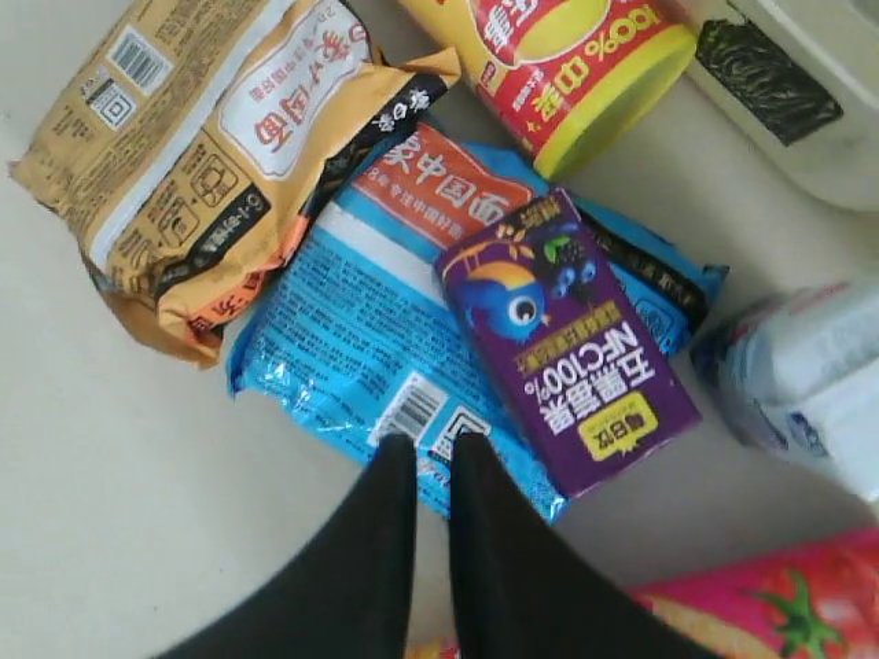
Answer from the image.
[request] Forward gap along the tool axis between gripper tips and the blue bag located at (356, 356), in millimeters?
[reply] approximately 125 mm
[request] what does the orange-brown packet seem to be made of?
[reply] It looks like thin, crinkly plastic film.
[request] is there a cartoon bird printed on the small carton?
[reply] Yes, there's a cartoon bird on it.
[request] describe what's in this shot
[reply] A gripper's dark fingers reach in over a pale surface with assorted packaged food, including shiny packets, a small carton and a yellow and red cylindrical container.
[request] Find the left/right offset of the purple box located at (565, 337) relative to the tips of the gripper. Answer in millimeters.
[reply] right by 42 mm
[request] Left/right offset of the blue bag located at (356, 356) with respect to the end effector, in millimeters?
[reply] left by 28 mm
